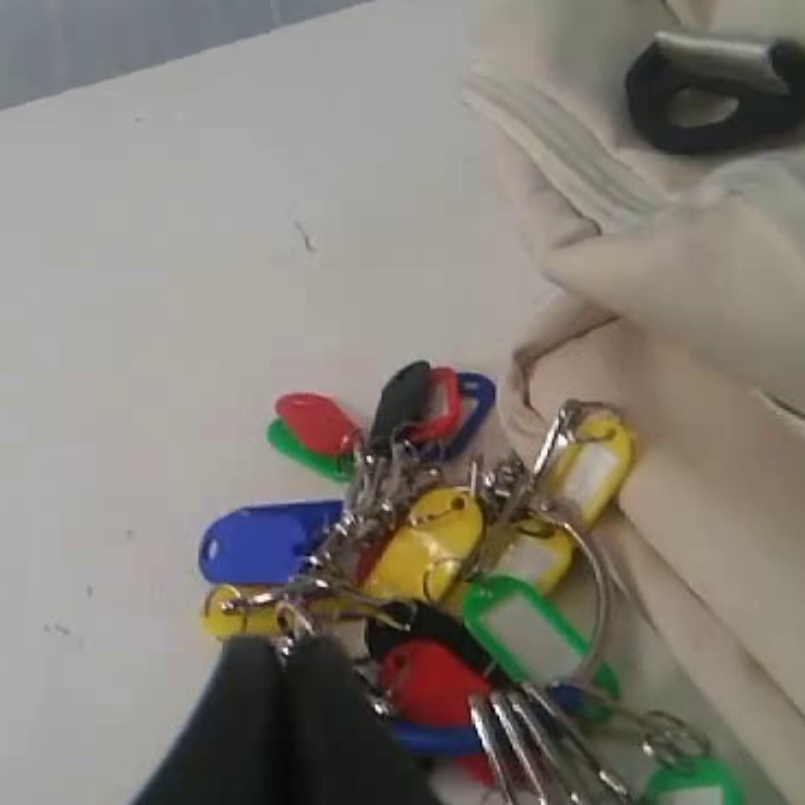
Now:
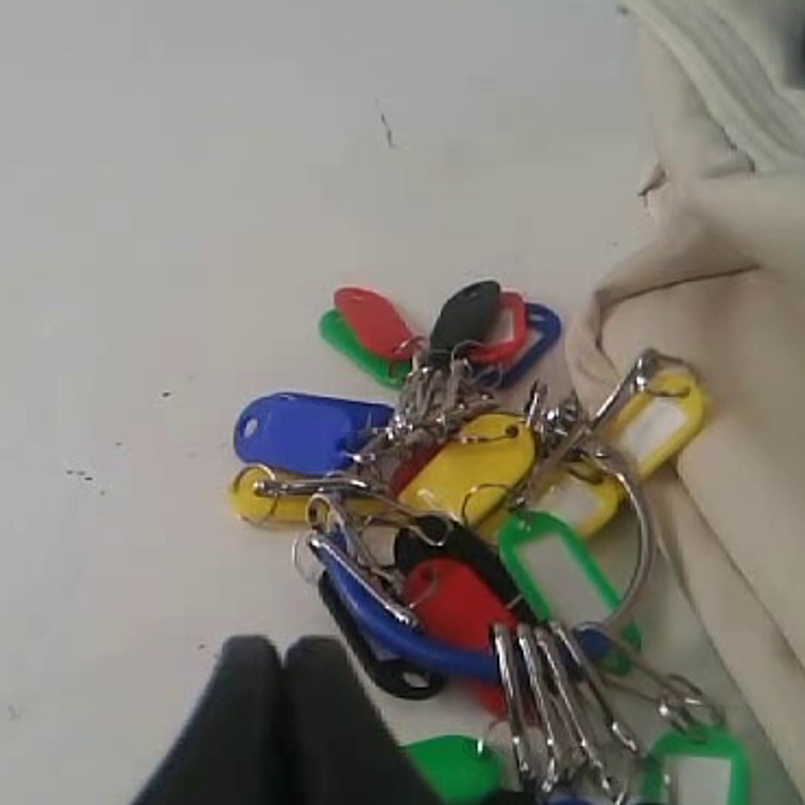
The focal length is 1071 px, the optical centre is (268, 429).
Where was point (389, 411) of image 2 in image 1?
[341, 506]
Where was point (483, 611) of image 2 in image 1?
[458, 686]
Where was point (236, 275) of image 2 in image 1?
[182, 403]
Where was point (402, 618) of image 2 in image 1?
[380, 709]
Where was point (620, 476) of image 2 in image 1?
[568, 526]
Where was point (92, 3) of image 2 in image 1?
[14, 172]
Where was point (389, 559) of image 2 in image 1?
[362, 652]
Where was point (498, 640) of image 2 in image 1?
[474, 711]
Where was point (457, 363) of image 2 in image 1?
[398, 446]
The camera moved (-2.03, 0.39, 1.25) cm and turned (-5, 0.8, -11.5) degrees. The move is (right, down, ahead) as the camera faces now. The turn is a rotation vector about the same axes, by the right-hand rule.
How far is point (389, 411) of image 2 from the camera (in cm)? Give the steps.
Match in image 1: (341, 506)
Lens distortion: small
Corrected for the turn = (341, 506) rotated by (5, -0.8, 11.5) degrees = (318, 424)
Parallax in x = 318 − 389 = -71 px
Pixels from centre = 318 − 268 = 50 px
Depth = (focal length × move right − pixels from centre × move ahead) / parallax = (1071 × (-2.03) − 50 × 1.25) / (-71) = (-2174.13 − 62.5) / (-71) = -2236.63 / (-71) = 31.5 cm
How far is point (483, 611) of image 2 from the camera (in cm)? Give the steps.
Match in image 1: (458, 686)
Lens distortion: small
Corrected for the turn = (458, 686) rotated by (5, -0.8, 11.5) degrees = (395, 619)
Parallax in x = 395 − 483 = -88 px
Pixels from centre = 395 − 268 = 127 px
Depth = (focal length × move right − pixels from centre × move ahead) / parallax = (1071 × (-2.03) − 127 × 1.25) / (-88) = (-2174.13 − 158.75) / (-88) = -2332.88 / (-88) = 26.5 cm
